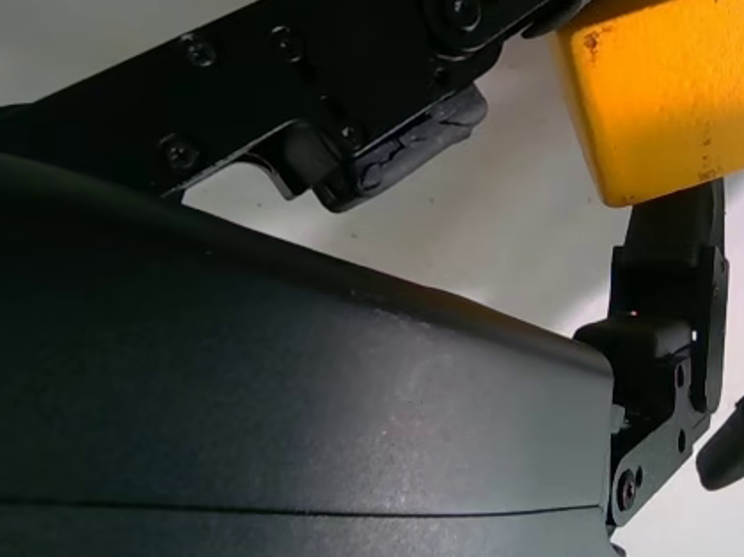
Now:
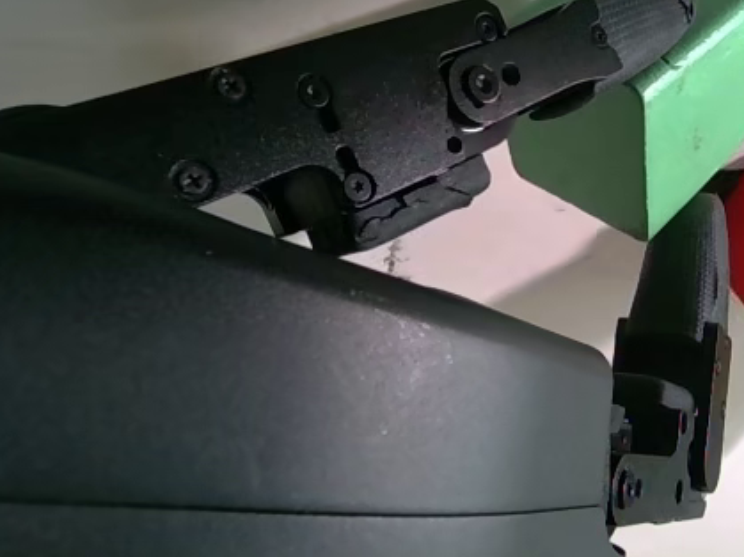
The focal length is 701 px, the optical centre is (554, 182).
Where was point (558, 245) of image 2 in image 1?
out of view
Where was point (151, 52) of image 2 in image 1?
out of view
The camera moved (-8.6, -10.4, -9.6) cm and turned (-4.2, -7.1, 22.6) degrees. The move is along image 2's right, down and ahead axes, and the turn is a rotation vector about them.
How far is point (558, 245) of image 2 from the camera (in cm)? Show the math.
Match in image 1: out of view, so can't triangulate
Estimated depth ~ 27.4 cm
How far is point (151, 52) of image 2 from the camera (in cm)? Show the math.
Match in image 1: out of view, so can't triangulate
Estimated depth ~ 17.5 cm
